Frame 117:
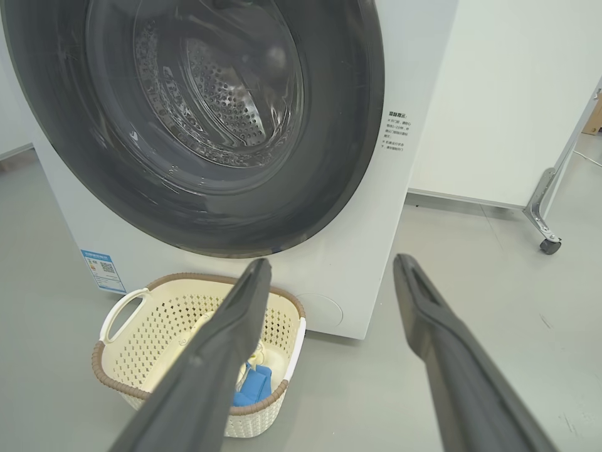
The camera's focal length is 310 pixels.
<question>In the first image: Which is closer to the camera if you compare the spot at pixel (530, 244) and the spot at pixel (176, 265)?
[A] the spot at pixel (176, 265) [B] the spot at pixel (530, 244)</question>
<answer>A</answer>
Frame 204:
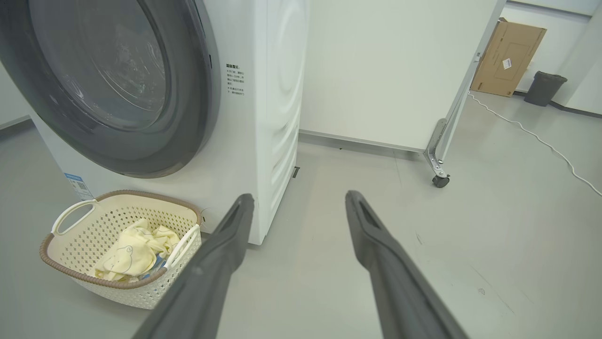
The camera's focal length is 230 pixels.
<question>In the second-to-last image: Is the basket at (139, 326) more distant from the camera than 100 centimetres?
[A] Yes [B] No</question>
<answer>B</answer>
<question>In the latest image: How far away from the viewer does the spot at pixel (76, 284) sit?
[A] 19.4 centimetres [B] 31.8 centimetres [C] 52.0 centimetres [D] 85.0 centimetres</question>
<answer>C</answer>
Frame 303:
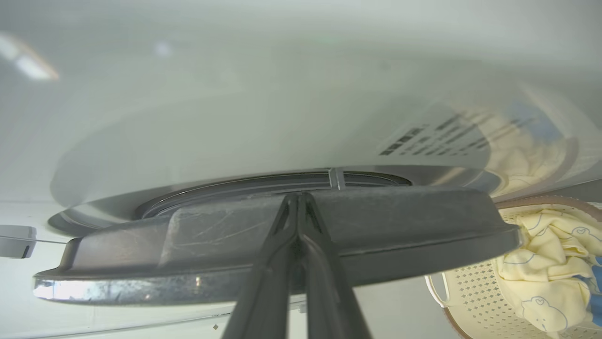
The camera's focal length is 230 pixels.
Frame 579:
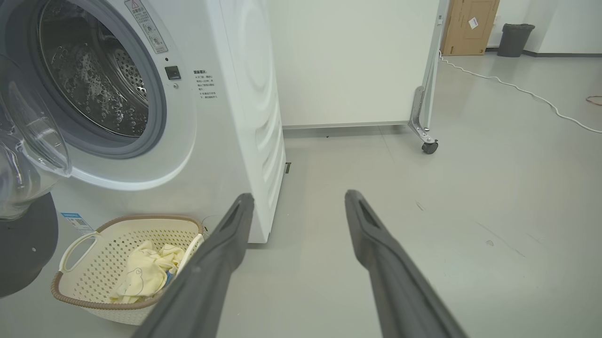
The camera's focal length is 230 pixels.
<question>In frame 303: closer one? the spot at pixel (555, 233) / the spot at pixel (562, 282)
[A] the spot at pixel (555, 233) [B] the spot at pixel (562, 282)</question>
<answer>B</answer>
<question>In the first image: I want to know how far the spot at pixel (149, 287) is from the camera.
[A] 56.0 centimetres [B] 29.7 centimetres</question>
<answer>A</answer>
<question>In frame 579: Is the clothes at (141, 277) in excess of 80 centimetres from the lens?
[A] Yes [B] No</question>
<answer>B</answer>
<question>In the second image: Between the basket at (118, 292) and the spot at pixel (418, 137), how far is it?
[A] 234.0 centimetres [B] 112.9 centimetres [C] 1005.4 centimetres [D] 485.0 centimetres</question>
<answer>B</answer>
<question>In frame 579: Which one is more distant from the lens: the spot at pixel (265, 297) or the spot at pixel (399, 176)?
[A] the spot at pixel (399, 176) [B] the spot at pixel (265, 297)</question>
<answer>A</answer>
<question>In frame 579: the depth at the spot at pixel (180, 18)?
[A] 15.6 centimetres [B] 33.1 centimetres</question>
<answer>B</answer>
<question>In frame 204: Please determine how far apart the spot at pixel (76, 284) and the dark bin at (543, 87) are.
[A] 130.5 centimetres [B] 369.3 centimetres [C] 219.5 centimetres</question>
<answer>B</answer>
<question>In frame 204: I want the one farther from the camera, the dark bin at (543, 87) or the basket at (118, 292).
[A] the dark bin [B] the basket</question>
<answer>A</answer>
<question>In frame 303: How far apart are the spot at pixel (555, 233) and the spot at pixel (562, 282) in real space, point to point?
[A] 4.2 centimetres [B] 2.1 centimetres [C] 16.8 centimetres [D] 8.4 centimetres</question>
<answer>D</answer>
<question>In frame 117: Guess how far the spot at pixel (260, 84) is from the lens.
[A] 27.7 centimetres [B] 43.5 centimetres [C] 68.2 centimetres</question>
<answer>B</answer>
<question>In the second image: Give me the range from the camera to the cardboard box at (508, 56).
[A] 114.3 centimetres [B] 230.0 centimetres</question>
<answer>B</answer>
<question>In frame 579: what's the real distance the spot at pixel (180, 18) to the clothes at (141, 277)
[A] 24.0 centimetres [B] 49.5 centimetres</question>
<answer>B</answer>
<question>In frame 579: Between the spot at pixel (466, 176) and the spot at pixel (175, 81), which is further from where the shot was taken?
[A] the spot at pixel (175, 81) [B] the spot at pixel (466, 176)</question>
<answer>B</answer>
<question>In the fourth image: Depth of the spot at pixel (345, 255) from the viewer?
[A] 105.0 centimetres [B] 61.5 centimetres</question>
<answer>B</answer>
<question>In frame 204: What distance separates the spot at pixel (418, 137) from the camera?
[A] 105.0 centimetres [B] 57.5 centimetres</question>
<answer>A</answer>
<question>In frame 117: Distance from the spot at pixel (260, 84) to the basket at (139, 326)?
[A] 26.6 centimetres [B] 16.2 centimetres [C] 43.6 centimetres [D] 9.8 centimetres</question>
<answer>C</answer>
